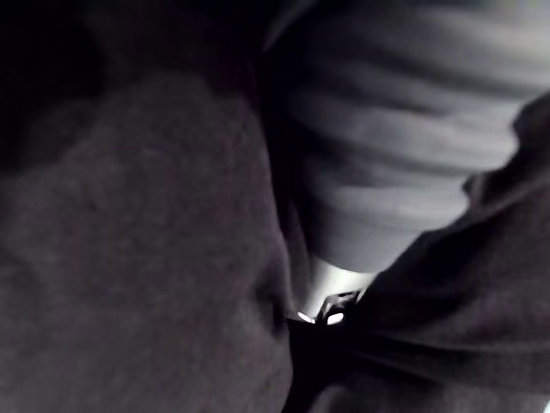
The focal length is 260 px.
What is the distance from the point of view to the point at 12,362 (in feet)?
0.20

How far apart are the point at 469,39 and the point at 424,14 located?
0.01 metres

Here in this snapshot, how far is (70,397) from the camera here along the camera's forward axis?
6.8 centimetres

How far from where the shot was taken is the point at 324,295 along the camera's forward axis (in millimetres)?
74

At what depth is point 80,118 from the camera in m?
0.08

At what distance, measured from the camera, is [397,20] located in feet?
0.24

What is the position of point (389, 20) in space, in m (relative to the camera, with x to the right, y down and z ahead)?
(0.032, -0.057, 0.075)

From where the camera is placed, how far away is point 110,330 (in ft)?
0.25

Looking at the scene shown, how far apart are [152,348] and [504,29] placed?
139 millimetres

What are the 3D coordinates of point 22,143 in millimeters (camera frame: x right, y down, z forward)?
(-69, -19, 69)

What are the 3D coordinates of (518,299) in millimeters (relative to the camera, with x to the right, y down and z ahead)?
(77, 27, 83)

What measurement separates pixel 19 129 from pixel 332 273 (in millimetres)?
91

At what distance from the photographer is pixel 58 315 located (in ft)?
0.23

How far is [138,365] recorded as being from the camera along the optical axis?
80 millimetres

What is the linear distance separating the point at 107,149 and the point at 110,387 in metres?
0.07

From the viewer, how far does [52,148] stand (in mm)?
76

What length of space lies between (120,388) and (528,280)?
5.11 inches
